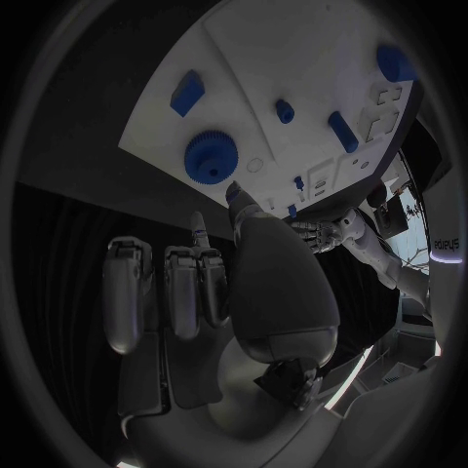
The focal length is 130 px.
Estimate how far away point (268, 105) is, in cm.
8.9
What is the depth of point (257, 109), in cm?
9.2
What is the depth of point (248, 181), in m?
0.201
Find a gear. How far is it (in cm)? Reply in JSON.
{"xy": [210, 157], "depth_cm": 12.1}
